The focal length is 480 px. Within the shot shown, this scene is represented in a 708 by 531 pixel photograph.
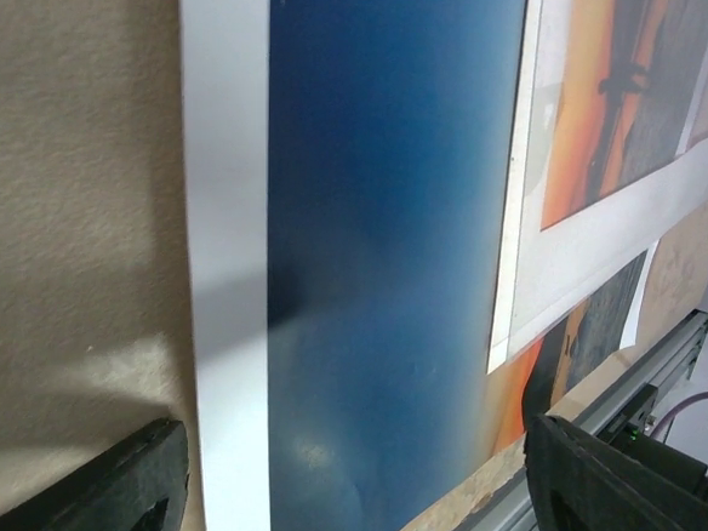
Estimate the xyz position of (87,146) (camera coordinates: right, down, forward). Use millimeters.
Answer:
(-39, -18, 69)

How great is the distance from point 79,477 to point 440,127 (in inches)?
4.00

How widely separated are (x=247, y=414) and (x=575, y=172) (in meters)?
0.15

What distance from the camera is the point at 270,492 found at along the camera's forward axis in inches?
4.52

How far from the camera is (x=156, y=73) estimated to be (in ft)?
0.24

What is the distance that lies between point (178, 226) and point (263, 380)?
0.04m

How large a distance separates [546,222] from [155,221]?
141 mm

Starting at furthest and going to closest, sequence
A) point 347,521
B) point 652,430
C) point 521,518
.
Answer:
point 652,430, point 521,518, point 347,521

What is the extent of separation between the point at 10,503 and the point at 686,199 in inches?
14.89

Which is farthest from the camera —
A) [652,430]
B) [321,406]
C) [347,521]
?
[652,430]

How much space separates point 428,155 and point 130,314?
0.08 metres

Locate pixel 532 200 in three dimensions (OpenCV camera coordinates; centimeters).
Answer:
(6.1, -2.2, 16.1)

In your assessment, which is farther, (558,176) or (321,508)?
(558,176)

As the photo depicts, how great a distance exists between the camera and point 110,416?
8.4 cm

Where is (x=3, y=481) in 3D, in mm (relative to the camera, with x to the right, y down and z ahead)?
(-57, 35, 74)

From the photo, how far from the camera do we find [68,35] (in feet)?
0.21

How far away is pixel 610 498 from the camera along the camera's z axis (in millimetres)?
63

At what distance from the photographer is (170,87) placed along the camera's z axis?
2.94 inches

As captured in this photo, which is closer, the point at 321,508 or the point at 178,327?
the point at 178,327

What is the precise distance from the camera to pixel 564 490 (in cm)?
7.6

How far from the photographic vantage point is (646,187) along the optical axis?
247 mm

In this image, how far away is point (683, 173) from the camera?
29.0 centimetres

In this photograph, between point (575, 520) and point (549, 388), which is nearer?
point (575, 520)
